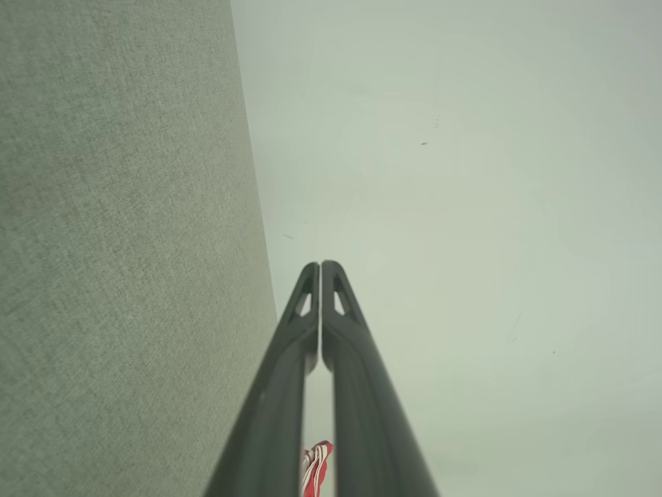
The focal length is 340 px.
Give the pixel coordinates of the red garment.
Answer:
(315, 469)

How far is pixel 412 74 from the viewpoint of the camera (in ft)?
1.377

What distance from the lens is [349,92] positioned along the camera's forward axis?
16.84 inches

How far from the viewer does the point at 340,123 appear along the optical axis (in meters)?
0.441

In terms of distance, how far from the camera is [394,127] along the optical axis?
1.443ft

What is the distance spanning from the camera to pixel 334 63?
1.381 ft

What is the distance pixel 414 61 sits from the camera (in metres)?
0.416
